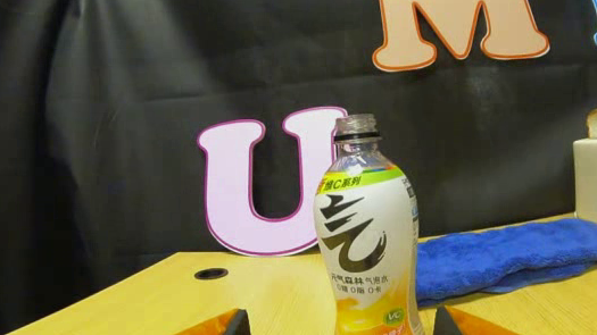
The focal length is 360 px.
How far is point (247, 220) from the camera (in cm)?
66.8
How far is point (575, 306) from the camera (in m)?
0.28
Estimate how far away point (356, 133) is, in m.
0.21
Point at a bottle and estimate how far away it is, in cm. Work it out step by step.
Location: (367, 215)
Edge pixels: (324, 257), (415, 246)
Size in the image = √((415 - 324)² + (257 - 246)²) = 92 px
True size ≈ 5.2 cm
Depth = focal length · true size / size in the image = 360 · 5.2 / 92 = 20.3 cm
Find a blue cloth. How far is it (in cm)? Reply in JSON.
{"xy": [508, 258], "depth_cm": 37.1}
